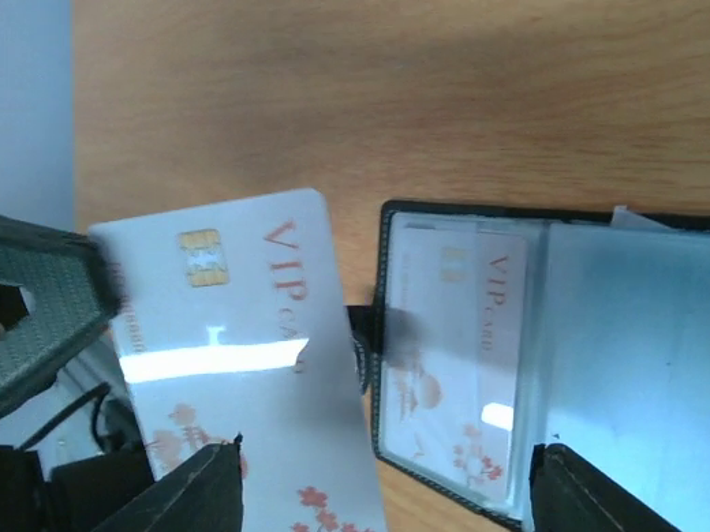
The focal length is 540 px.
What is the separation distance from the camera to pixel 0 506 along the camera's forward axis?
31.6cm

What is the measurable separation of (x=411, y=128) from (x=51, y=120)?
0.535 meters

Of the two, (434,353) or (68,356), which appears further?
(434,353)

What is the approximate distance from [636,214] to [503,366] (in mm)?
59

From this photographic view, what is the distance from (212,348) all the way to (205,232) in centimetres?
2.5

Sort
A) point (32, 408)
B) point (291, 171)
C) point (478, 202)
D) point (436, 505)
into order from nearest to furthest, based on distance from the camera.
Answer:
point (478, 202) → point (436, 505) → point (291, 171) → point (32, 408)

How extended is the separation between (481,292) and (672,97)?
0.244 ft

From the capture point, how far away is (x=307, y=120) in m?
0.247

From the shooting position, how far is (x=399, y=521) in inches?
8.44

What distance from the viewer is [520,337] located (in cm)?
15.7

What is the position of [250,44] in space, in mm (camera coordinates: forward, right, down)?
(282, -53, -114)

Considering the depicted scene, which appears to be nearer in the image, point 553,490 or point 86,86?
point 553,490

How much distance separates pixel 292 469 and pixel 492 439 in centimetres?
7.4

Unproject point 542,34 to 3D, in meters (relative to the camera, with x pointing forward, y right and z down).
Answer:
(0.157, 0.055, -0.068)

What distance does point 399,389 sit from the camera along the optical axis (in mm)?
198

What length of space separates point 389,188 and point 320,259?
10.7cm

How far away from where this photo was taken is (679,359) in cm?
12.1

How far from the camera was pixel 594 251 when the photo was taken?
0.456ft

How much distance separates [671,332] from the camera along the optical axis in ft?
0.403

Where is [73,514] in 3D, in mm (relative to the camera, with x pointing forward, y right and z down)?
(340, -178, 157)

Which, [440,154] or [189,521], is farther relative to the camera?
[440,154]

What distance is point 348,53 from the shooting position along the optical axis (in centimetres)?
22.3

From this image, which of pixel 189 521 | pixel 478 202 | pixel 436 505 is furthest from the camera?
pixel 436 505
